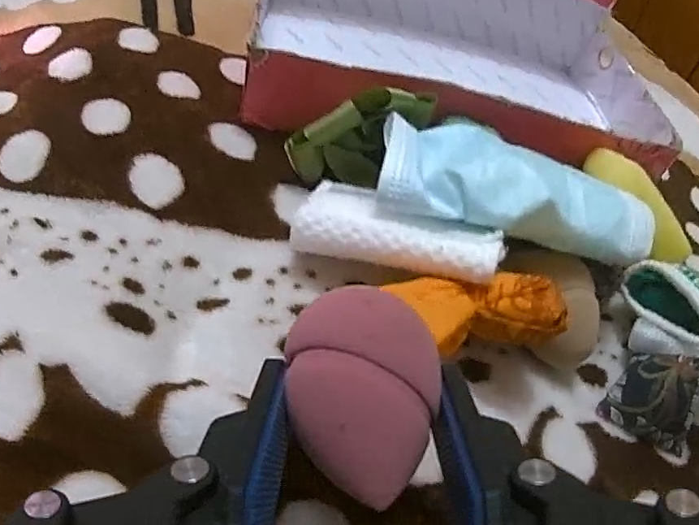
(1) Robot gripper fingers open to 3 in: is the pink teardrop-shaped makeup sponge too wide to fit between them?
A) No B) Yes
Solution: A
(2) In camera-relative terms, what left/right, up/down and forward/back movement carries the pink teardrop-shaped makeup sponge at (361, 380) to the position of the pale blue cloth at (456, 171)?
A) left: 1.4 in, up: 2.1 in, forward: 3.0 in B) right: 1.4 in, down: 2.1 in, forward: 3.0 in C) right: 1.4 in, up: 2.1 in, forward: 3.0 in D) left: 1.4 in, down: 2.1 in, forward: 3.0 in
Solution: C
